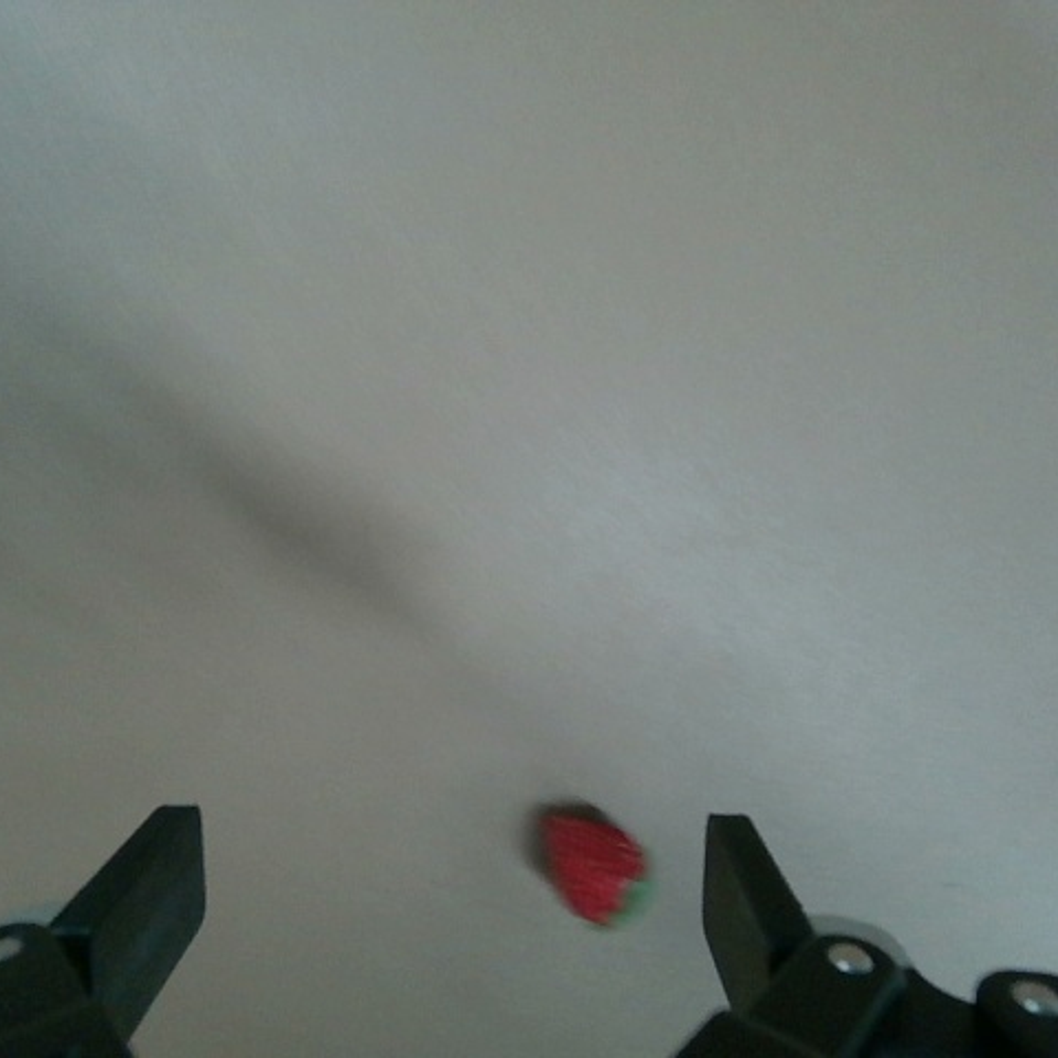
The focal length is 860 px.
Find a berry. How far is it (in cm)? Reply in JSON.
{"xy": [591, 867], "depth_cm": 25.8}
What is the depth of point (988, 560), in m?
0.286
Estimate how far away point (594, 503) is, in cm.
25.9
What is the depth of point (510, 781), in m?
0.269
